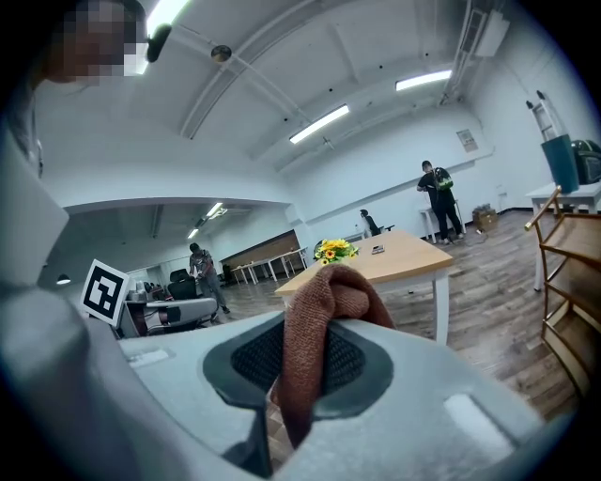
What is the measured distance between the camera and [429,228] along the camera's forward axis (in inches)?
107.08

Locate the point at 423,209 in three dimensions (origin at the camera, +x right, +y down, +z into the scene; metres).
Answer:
(2.729, -0.731, 2.575)

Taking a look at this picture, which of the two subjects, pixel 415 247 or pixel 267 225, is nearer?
pixel 415 247

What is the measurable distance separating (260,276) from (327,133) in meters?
5.338

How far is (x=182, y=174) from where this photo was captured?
1.645 metres

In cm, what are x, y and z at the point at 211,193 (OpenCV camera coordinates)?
(-150.9, -80.1, 203.6)

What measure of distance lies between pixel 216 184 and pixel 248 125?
1.375 m

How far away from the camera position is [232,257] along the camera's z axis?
5834 millimetres

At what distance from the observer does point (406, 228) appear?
300.8cm

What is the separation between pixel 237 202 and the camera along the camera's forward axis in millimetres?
2648

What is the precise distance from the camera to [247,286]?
468.0 centimetres

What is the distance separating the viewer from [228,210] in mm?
4448

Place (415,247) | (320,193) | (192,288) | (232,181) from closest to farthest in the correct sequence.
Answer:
(415,247) < (192,288) < (232,181) < (320,193)

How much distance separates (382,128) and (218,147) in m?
3.773

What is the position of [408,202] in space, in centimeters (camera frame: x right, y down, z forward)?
(252.6, -92.9, 284.7)

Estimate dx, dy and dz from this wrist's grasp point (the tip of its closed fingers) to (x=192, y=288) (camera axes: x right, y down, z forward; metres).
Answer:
(-1.894, 0.769, 1.909)

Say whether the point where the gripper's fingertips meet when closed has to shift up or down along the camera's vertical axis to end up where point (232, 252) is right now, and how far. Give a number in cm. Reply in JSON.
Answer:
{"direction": "down", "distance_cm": 42.3}

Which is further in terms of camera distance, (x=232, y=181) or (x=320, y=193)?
(x=320, y=193)

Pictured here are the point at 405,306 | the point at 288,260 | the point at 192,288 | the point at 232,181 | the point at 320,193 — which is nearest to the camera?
the point at 405,306

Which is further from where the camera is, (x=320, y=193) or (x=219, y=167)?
(x=320, y=193)

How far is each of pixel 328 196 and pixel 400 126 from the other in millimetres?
2612

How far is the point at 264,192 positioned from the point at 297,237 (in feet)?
5.697

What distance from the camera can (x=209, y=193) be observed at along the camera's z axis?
2009 millimetres

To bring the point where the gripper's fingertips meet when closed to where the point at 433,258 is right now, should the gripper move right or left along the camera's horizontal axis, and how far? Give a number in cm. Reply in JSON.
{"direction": "right", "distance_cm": 48.3}

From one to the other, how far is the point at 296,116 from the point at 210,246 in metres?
5.599

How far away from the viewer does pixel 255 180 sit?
9.839ft

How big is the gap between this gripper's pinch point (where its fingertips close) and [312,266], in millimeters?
990
